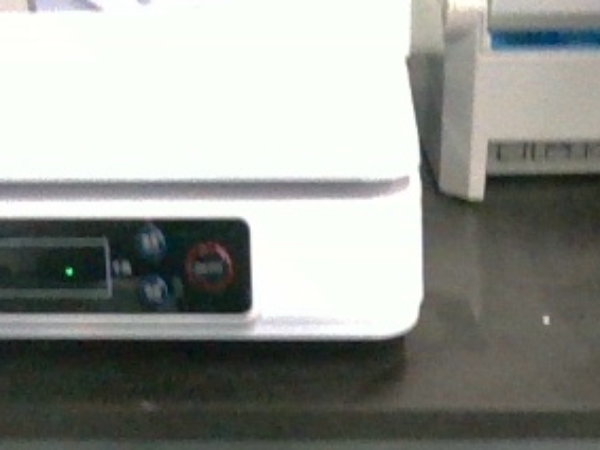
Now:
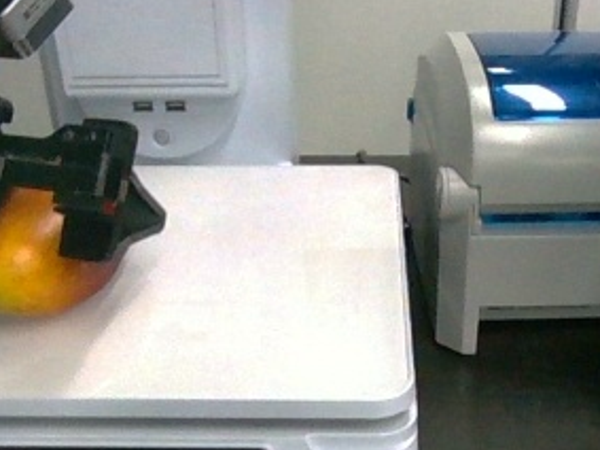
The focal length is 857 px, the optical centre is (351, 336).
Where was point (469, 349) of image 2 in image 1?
[476, 192]
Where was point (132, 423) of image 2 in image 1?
[89, 189]
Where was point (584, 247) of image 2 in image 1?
out of view
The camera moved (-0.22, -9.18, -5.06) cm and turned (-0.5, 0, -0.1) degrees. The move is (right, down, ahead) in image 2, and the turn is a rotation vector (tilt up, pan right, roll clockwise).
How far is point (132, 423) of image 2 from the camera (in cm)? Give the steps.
In image 1: (89, 189)
Lens distortion: small
Corrected for the turn = (89, 189) rotated by (0.5, 0, 0.1) degrees = (89, 181)
Shift in y = 181 − 423 = -242 px
Pixels from centre = 181 − 336 = -155 px
Depth = (focal length × move down − pixels from centre × move ahead) ÷ shift = (857 × (-9.18) − (-155) × (-5.06)) ÷ (-242) = (-7867.26 − 784.3) ÷ (-242) = -8651.56 ÷ (-242) = 35.8 cm
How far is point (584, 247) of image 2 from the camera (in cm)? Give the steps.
In image 1: out of view, so can't triangulate
Estimated depth ≈ 50.1 cm
